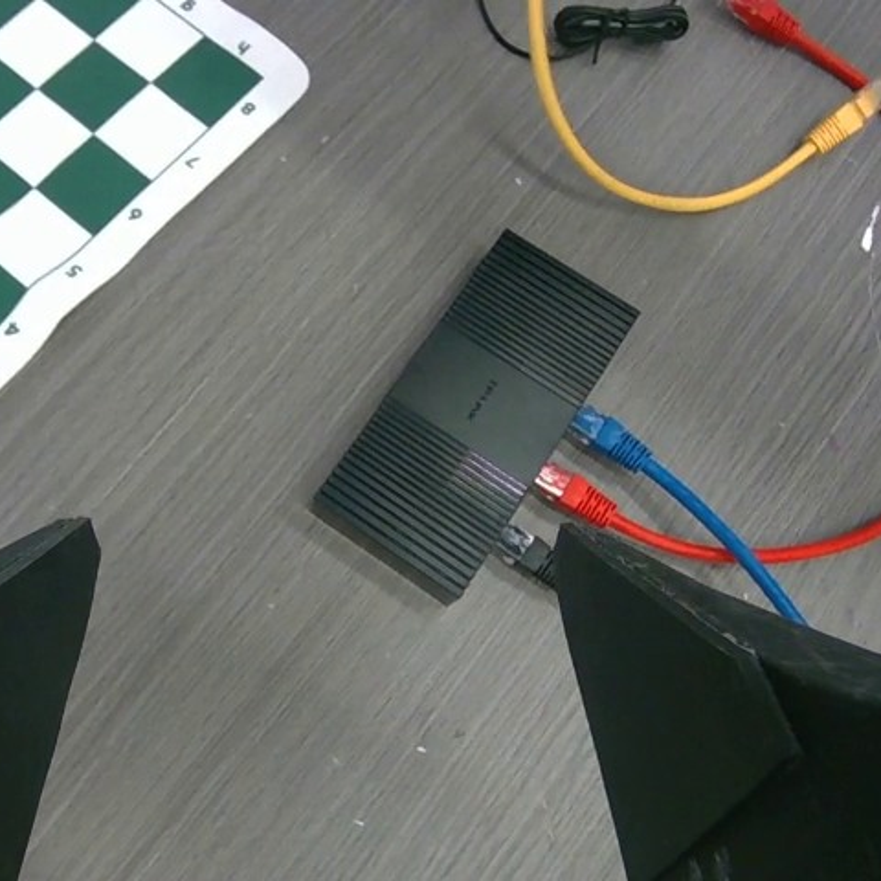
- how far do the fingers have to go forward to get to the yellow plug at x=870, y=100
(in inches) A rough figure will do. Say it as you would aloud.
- eleven inches
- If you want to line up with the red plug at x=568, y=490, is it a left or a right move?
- right
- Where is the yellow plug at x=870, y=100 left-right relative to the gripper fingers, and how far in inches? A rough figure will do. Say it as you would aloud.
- right ten inches
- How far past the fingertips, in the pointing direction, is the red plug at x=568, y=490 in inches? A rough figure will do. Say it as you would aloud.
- four inches
